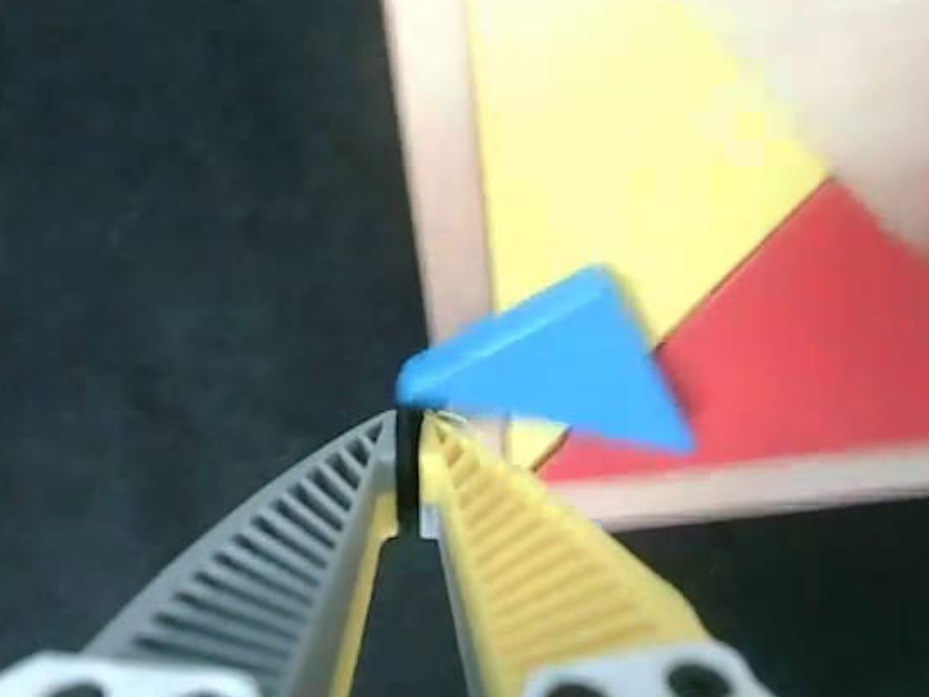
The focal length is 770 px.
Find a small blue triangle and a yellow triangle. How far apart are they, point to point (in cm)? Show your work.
Small blue triangle: at (561, 358), depth ≈ 12.2 cm
Yellow triangle: at (638, 155), depth ≈ 11.1 cm
Difference in the image plane ≈ 3.1 cm
Depth difference = 12.2 - 11.1 = 1.1 cm
Total distance = sqrt(difference in the image plane^2 + depth difference^2) = sqrt(3.1^2 + 1.1^2) = 3.3 cm
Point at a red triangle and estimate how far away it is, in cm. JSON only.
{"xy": [836, 345], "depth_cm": 12.3}
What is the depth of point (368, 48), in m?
0.113
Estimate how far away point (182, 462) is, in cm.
14.6
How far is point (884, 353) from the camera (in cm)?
12.4
